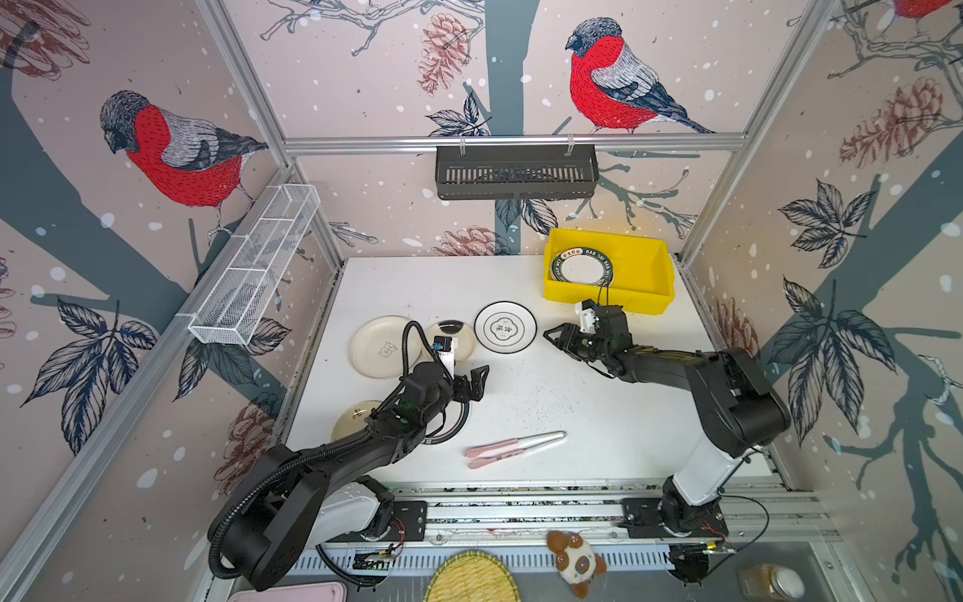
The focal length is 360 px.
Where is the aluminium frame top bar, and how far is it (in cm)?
(705, 143), 96.5 cm
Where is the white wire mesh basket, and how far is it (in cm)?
(290, 206), 94.7 cm
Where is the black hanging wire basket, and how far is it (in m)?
(512, 175), 1.085 m
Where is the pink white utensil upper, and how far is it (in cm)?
(471, 451), 81.9 cm
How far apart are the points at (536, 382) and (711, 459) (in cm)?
45.7
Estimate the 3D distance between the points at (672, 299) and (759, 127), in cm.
47.8
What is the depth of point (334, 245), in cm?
124.1
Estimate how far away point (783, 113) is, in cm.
88.1
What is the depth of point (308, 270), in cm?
115.1
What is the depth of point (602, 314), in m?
0.783
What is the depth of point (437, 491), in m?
0.806
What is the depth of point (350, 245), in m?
1.258
